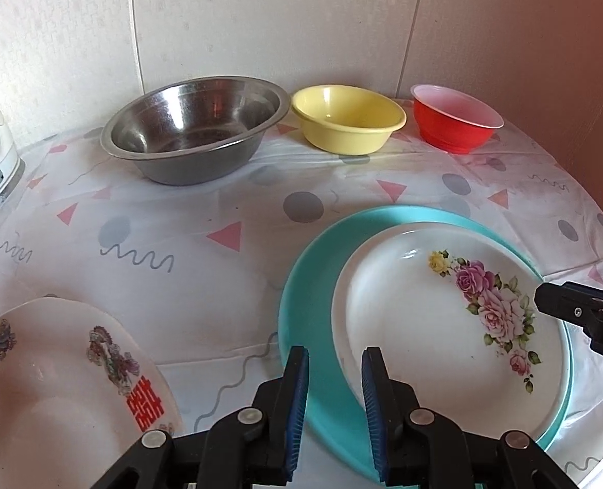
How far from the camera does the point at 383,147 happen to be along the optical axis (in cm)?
31.8

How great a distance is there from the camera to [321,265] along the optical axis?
0.658ft

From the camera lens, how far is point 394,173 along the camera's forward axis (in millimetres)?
283

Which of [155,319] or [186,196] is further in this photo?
[186,196]

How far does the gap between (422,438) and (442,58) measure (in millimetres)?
557

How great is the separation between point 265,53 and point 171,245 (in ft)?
1.028

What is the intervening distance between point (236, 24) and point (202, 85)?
12.1cm

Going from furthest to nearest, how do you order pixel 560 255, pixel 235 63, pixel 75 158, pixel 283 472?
pixel 235 63 > pixel 75 158 > pixel 560 255 > pixel 283 472

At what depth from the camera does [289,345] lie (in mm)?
160

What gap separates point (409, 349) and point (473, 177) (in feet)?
0.722

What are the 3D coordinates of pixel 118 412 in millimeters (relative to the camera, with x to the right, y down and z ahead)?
(-92, 78, 119)

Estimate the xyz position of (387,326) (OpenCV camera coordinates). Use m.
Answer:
(0.049, 0.047, 0.172)

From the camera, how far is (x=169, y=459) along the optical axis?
0.196ft

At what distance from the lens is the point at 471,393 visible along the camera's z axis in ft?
0.474

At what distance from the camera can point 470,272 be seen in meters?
0.197

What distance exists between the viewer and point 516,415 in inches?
4.91

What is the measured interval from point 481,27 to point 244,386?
0.609 metres

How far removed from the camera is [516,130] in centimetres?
41.0

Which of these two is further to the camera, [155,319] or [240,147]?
[240,147]

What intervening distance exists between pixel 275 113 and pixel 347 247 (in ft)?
0.471

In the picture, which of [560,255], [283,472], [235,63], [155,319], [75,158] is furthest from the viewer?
[235,63]

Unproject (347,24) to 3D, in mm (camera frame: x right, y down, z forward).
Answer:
(55, -317, 368)

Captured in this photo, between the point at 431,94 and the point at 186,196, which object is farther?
the point at 431,94
